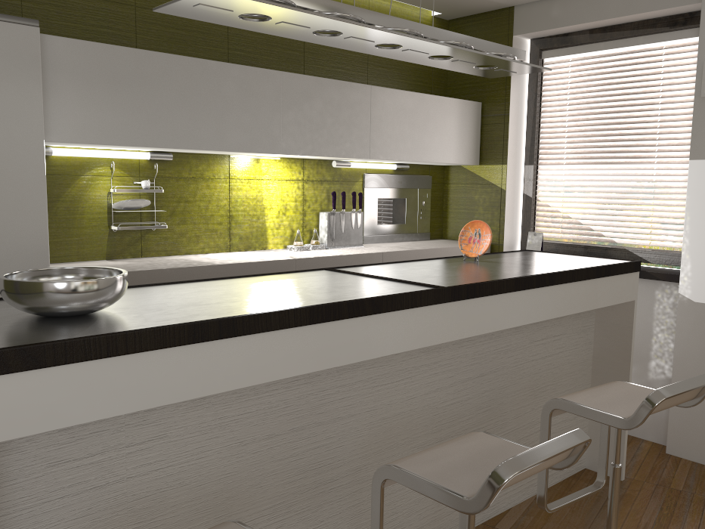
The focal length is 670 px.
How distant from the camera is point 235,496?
2050mm

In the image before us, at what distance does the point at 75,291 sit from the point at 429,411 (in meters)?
1.48

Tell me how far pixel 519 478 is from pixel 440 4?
141 inches

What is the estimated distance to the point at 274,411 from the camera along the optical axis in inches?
83.5

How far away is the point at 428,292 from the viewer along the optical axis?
2.23 m

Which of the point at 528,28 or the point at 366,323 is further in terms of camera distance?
the point at 528,28

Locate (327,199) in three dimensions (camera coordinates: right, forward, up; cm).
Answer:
(-16, 426, 41)

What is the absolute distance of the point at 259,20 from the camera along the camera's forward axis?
7.01 ft

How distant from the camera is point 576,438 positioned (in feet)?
5.58

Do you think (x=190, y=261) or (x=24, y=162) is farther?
(x=190, y=261)

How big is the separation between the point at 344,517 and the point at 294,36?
5.57ft

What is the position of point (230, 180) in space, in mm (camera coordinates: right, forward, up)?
(-685, 3776, 472)

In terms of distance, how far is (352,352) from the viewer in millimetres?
2037

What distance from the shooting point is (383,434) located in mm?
2465

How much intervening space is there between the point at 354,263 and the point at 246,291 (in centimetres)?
169

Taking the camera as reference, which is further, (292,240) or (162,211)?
(292,240)

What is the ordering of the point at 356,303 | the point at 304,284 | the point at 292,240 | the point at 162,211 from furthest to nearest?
the point at 292,240, the point at 162,211, the point at 304,284, the point at 356,303

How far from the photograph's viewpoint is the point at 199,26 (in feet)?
11.7

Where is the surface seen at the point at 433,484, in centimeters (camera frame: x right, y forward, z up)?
(20, 167, -55)

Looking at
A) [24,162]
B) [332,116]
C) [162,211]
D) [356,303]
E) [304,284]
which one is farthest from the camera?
[332,116]

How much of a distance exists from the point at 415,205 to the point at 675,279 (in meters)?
1.80

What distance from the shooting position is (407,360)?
2.51 meters

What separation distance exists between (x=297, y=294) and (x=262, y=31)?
90 cm
